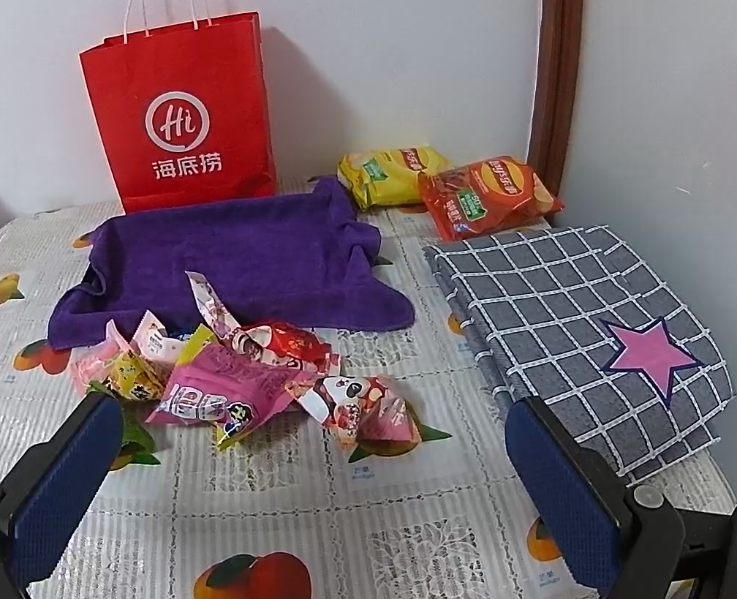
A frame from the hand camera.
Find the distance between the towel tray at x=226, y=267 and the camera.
526 mm

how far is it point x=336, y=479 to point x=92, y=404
272 mm

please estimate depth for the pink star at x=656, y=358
387 mm

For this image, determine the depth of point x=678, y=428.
329 mm

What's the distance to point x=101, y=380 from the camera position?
379 mm

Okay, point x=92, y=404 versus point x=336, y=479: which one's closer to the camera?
point x=92, y=404

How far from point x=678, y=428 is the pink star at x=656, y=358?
82 mm

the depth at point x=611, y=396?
355 mm

